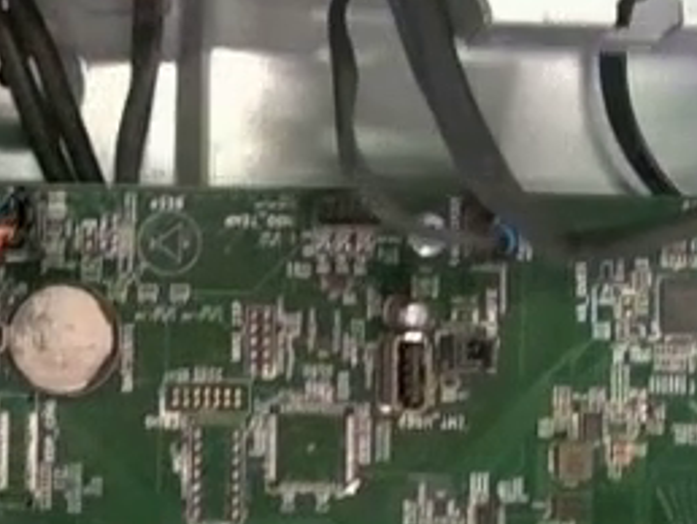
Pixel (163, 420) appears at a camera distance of 20.7 centimeters.
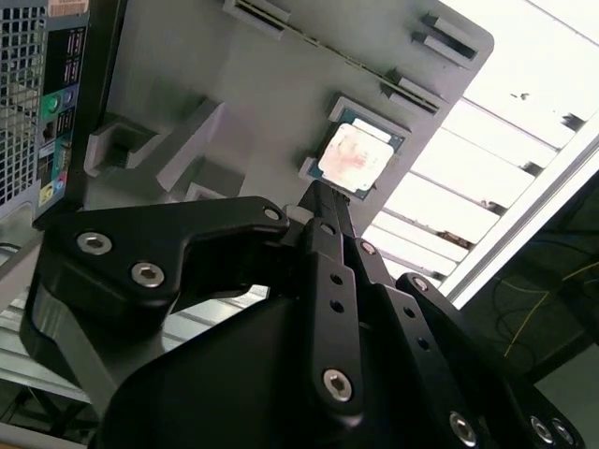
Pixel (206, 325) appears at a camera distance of 38.7 centimeters.
